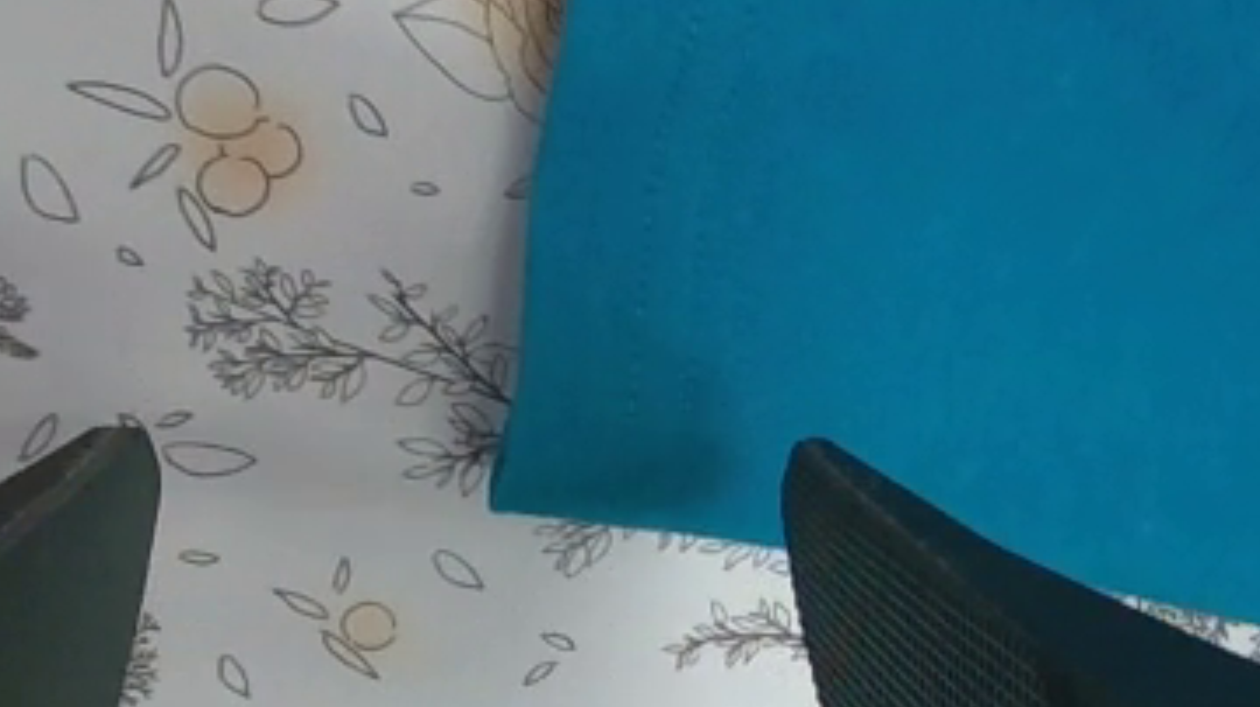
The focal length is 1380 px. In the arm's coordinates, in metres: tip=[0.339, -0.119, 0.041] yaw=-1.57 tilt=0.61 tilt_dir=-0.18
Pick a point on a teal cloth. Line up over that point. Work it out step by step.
Teal cloth: at (1083, 96)
Spot straight below the gripper: (435, 390)
Gap right in the image ≈ 0.078 m
Gap up in the image ≈ 0.037 m
Image right, in the arm's axes = (cos(yaw), sin(yaw)) = (cos(-1.57), sin(-1.57)) = (0.001, -1.000)
Image up, in the arm's axes = (-sin(yaw), cos(yaw)) = (1.000, 0.001)
Move = gap right * image right + gap up * image up = 0.078 * (0.001, -1.000) + 0.037 * (1.000, 0.001) = (0.037, -0.078) m
New position = tip + move = (0.339, -0.119) + (0.037, -0.078) = (0.376, -0.197) m
Length of the move = sqrt(0.037^2 + (-0.078)^2) = 0.086 m
Already lined up (within 0.02 m)? 0.086 >= 0.02, so no
